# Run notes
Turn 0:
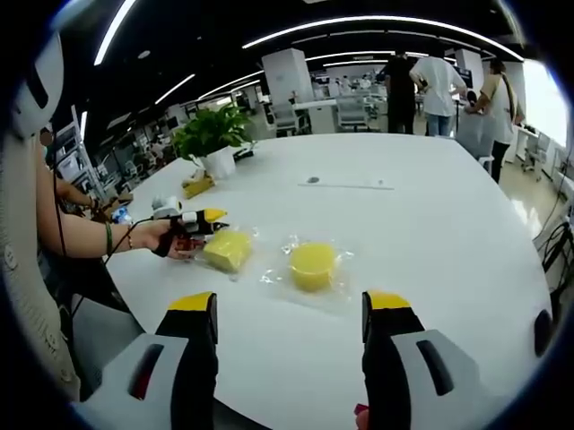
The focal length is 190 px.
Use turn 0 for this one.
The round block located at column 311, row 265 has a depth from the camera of 292 mm.
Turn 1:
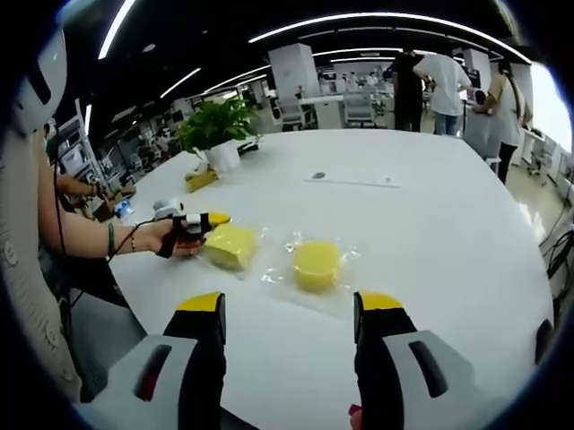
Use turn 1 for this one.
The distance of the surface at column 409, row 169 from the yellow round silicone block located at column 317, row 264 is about 461 mm.
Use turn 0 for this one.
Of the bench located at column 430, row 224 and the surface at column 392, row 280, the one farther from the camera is the bench located at column 430, row 224.
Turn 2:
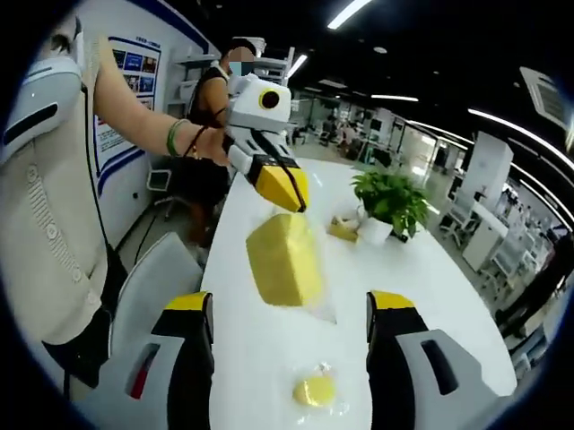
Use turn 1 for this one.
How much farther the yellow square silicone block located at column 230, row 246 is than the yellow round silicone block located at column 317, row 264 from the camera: 71 mm.
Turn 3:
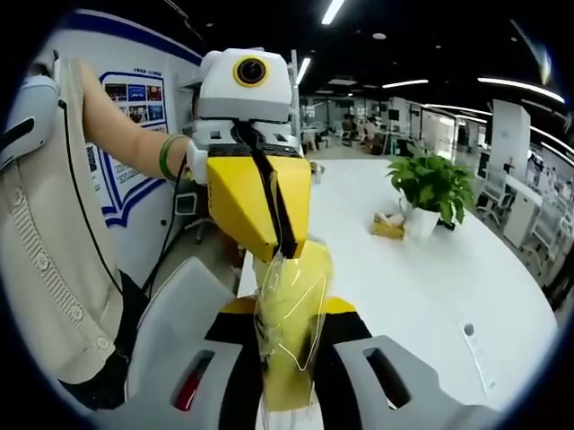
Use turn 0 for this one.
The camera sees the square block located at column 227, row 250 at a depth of 360 mm.
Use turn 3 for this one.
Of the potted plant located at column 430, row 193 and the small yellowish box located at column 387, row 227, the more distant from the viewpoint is the small yellowish box.
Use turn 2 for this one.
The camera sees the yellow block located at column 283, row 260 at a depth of 167 mm.
